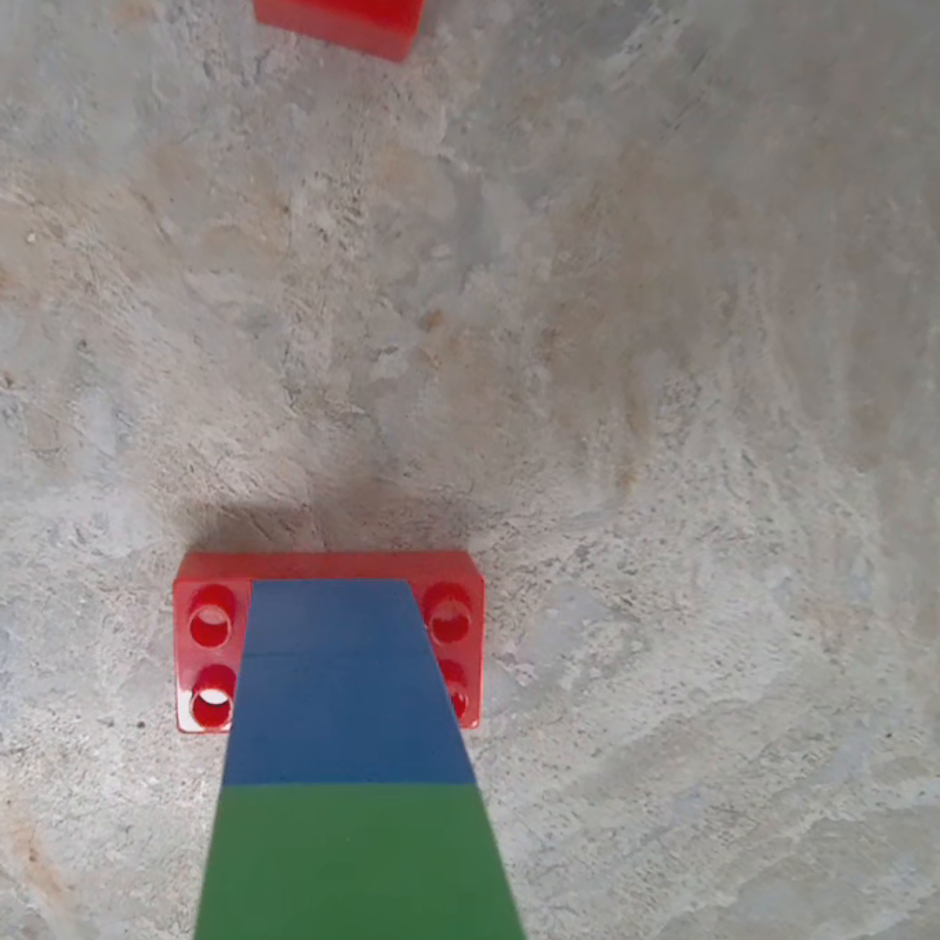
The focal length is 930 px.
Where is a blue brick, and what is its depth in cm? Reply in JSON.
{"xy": [343, 703], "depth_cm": 13.1}
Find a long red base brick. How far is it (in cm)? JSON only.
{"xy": [209, 645], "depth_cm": 19.0}
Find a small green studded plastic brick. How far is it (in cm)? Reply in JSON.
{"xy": [365, 933], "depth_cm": 8.5}
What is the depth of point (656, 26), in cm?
19.5
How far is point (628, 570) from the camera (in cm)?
21.4
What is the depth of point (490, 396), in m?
0.20
